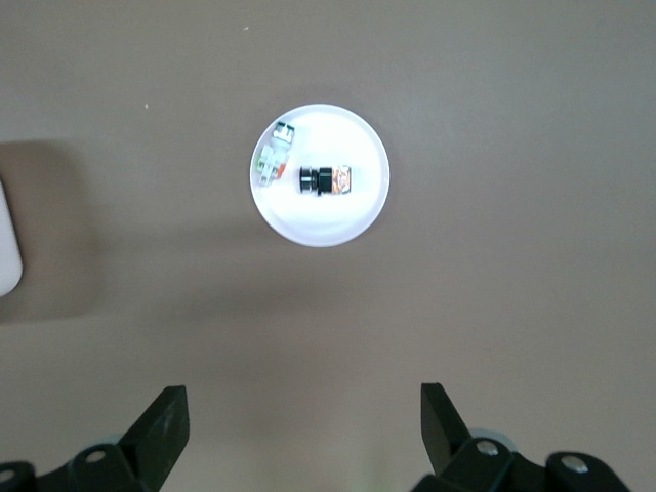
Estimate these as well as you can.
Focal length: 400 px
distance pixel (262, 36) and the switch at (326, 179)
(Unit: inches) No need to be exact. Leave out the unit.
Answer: 8
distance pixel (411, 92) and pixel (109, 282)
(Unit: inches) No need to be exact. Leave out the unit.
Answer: 20
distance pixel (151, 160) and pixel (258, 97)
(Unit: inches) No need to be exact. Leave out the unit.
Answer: 7
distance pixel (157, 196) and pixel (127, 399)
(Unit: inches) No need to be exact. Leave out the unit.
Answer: 13
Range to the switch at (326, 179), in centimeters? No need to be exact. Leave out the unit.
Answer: 52
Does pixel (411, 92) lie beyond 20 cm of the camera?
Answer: Yes
